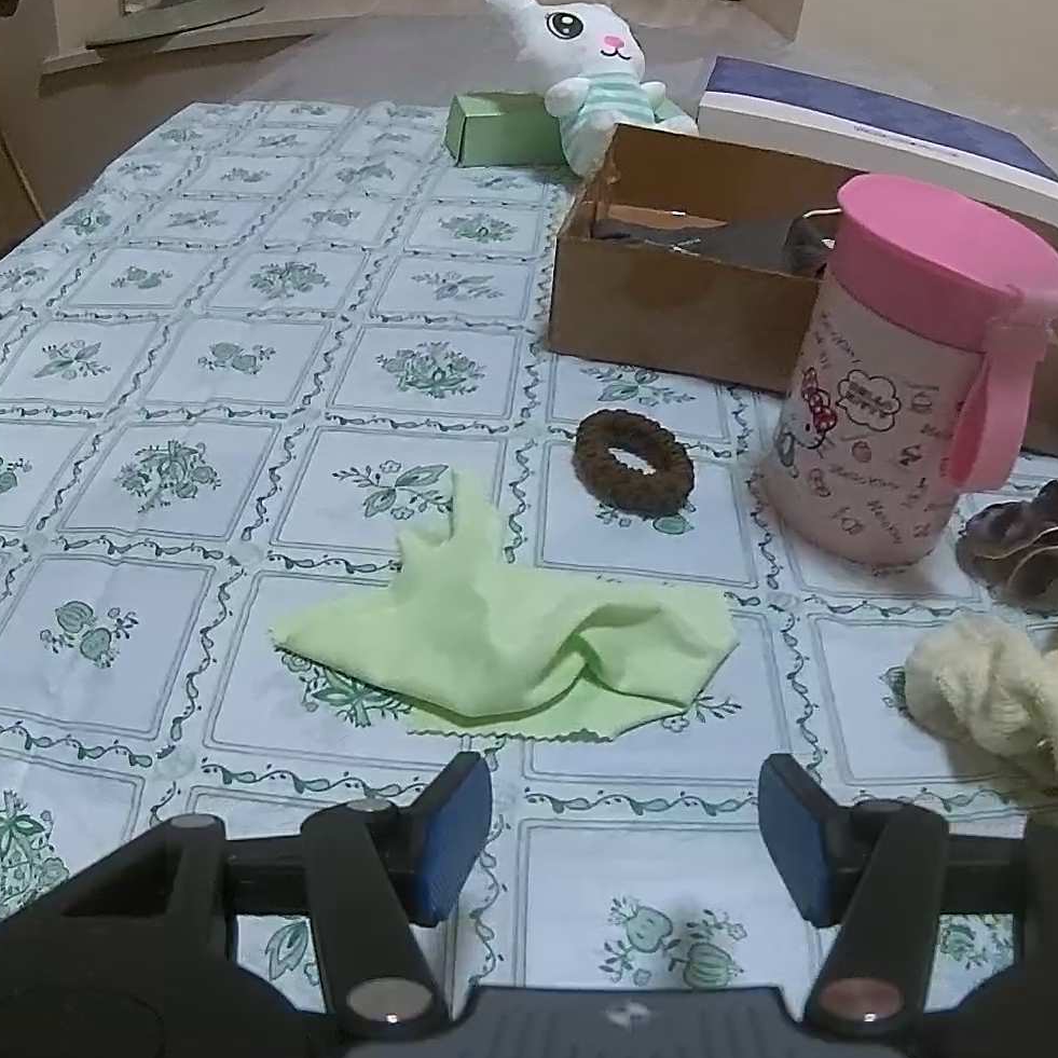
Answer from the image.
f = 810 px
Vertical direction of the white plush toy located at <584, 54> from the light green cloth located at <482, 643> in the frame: up
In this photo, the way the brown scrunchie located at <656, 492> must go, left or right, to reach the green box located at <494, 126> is left.
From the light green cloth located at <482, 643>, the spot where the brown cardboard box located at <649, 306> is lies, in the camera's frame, 56 mm right, 147 mm up and 119 mm forward.
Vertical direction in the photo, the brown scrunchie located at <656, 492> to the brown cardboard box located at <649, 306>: up.
